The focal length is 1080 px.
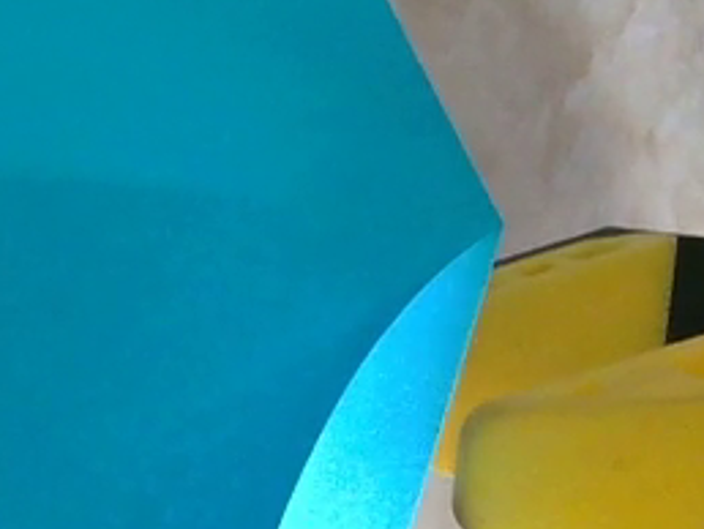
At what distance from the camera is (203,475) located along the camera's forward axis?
133 millimetres

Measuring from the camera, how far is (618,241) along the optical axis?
7.76 inches

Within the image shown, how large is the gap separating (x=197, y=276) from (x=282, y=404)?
0.020 m

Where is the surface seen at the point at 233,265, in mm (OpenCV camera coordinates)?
(-16, 0, 140)

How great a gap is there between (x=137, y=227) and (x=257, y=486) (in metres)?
0.036

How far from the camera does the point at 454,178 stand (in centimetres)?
15.2

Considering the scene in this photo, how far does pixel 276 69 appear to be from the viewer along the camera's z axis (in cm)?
15.1

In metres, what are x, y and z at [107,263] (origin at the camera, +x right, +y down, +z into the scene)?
(-0.031, 0.000, 0.135)

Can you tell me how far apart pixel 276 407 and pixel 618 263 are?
0.076 metres

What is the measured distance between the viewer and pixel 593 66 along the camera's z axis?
328 millimetres

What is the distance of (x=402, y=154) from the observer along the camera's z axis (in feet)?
0.497

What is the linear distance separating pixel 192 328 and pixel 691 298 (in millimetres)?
96

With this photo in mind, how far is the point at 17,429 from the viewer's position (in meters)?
0.129

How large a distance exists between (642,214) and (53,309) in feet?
0.830

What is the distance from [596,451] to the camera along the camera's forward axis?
115 millimetres

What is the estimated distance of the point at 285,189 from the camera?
14.5 cm

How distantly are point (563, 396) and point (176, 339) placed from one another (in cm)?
4.8

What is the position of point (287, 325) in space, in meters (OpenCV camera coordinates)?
(-0.009, 0.008, 0.139)
